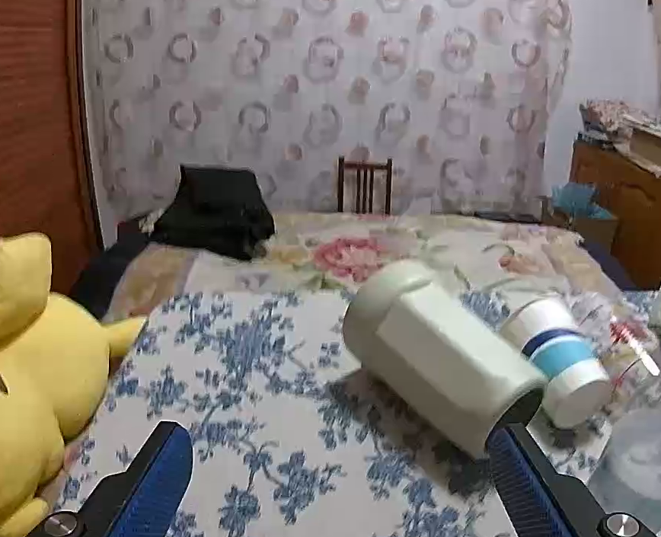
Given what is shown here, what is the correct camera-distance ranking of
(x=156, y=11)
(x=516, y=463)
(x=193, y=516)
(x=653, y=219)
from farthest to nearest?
(x=156, y=11)
(x=653, y=219)
(x=193, y=516)
(x=516, y=463)

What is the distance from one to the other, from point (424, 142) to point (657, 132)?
1.14 metres

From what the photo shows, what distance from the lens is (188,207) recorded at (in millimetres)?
1429

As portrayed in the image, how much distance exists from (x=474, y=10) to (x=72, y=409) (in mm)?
2286

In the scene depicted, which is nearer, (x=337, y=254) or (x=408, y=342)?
(x=408, y=342)

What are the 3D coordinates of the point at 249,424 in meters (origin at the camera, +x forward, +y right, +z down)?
(0.282, -0.052, 0.098)

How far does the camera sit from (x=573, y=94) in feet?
6.94

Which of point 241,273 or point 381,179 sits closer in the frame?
point 241,273

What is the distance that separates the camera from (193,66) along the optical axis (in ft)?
6.99

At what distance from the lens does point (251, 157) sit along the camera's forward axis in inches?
91.47

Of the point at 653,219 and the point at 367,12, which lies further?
the point at 367,12

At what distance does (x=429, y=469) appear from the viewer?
0.802 ft

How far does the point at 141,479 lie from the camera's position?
0.263 feet

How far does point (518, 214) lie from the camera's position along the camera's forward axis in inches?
91.69

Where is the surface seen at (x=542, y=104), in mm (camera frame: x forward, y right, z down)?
(2147, 1080, -859)

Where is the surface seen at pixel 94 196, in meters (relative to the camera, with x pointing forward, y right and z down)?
(1.370, -0.760, -0.242)

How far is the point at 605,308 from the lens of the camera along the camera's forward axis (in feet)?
1.05

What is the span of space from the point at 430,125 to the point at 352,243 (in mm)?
1099

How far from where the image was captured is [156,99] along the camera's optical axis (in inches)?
86.42

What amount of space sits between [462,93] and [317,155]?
2.592 ft

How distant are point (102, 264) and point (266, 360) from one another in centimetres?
100.9

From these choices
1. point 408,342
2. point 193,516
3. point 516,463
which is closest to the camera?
point 516,463

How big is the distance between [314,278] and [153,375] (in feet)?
2.94
